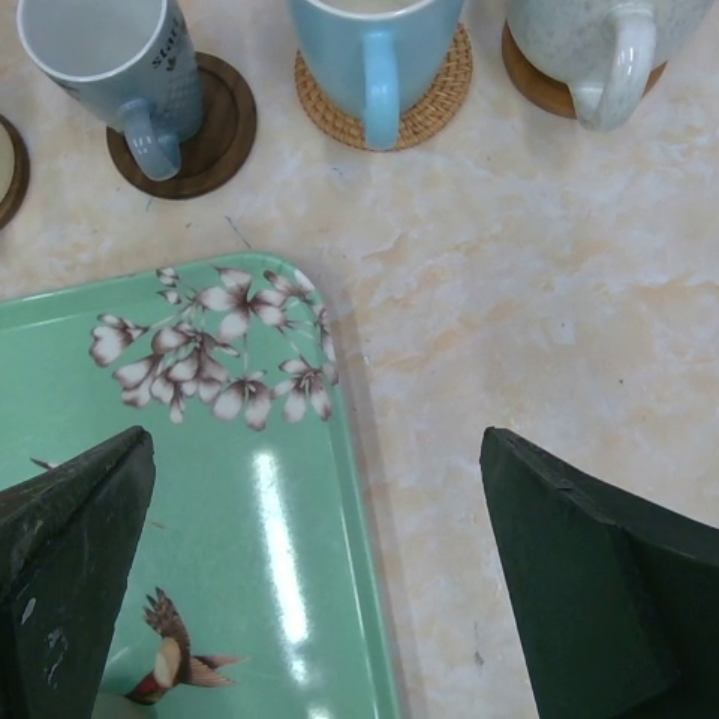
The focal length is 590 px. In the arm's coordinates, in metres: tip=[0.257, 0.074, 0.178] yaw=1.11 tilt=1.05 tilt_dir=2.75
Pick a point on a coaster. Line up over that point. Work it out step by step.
Coaster: pixel (439, 105)
Going straight down, the gripper lands at: (359, 456)
Gap right in the image ≈ 0.047 m
Gap up in the image ≈ 0.192 m
Image right, in the arm's axes = (cos(yaw), sin(yaw)) = (cos(1.11), sin(1.11)) = (0.445, 0.896)
Image up, in the arm's axes = (-sin(yaw), cos(yaw)) = (-0.896, 0.445)
Move = gap right * image right + gap up * image up = 0.047 * (0.445, 0.896) + 0.192 * (-0.896, 0.445) = (-0.151, 0.128) m
New position = tip + move = (0.257, 0.074) + (-0.151, 0.128) = (0.106, 0.202) m
Distance to move = sqrt((-0.151)^2 + 0.128^2) = 0.198 m
Lined up before moving (within 0.02 m)? 0.198 >= 0.02, so no
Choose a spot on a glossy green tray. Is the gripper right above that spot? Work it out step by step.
Glossy green tray: pixel (208, 355)
Going straight down, the gripper lands at: (359, 456)
Gap right in the image ≈ -0.082 m
Gap up in the image ≈ 0.054 m
Image right, in the arm's axes = (cos(yaw), sin(yaw)) = (cos(1.11), sin(1.11)) = (0.445, 0.896)
Image up, in the arm's axes = (-sin(yaw), cos(yaw)) = (-0.896, 0.445)
Move = gap right * image right + gap up * image up = -0.082 * (0.445, 0.896) + 0.054 * (-0.896, 0.445) = (-0.085, -0.049) m
New position = tip + move = (0.257, 0.074) + (-0.085, -0.049) = (0.172, 0.025) m
Distance to move = sqrt((-0.085)^2 + (-0.049)^2) = 0.098 m
Lined up (within 0.02 m)? 0.098 >= 0.02, so no
